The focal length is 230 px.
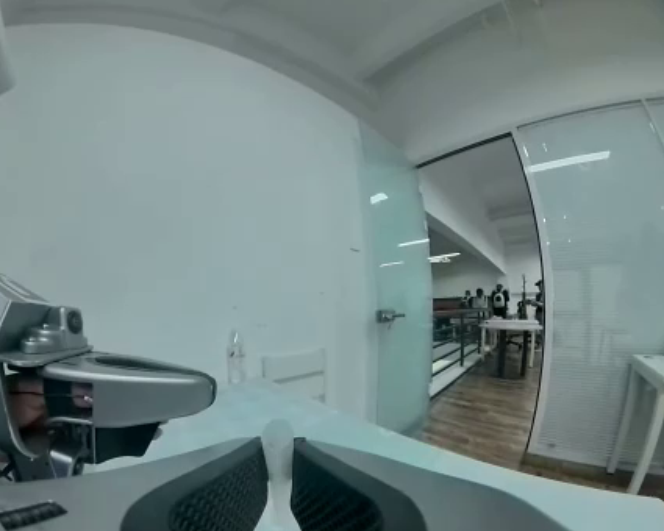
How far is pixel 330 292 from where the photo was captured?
120.6 centimetres

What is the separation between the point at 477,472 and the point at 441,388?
2.58m

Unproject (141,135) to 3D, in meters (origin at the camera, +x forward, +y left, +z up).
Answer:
(0.705, 0.693, 0.554)

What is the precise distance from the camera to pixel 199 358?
2.322 ft

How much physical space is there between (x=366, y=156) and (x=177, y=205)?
1176 millimetres

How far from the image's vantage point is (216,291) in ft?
2.65

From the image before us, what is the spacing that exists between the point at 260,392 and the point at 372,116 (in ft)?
8.44

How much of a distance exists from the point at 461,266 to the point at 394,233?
2.51 m

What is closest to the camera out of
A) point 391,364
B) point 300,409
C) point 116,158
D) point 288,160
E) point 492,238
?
point 300,409

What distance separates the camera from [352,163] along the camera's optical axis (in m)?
1.55

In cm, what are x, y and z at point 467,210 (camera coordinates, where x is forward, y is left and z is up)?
(277.3, -161.6, 69.3)

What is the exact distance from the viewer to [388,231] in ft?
5.01

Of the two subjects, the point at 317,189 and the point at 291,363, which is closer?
the point at 291,363

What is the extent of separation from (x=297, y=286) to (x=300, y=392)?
1.625ft

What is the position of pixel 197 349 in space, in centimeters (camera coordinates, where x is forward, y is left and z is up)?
(71.1, 47.6, -28.9)

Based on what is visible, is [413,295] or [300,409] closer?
[300,409]

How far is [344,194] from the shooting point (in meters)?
1.43

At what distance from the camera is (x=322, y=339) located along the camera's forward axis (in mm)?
1118

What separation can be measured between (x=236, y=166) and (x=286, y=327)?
74.5cm

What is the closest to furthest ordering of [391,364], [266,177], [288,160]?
[266,177]
[288,160]
[391,364]

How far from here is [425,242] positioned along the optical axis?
1.91m

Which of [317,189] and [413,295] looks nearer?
[317,189]

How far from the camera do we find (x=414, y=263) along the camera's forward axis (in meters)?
1.71
